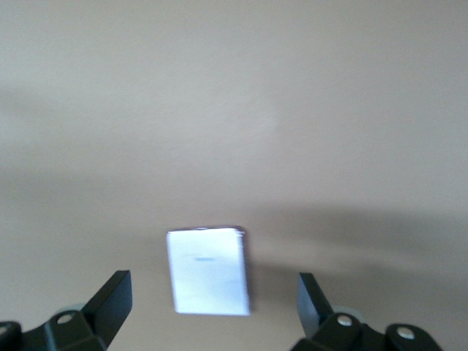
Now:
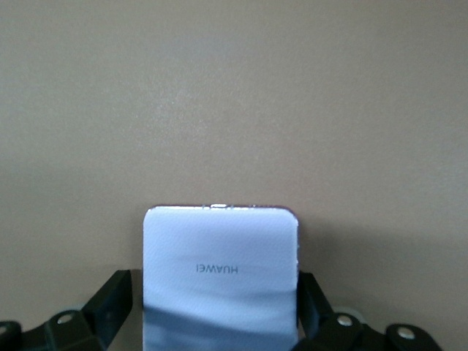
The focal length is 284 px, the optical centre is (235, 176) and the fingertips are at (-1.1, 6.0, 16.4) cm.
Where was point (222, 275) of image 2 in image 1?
[207, 263]
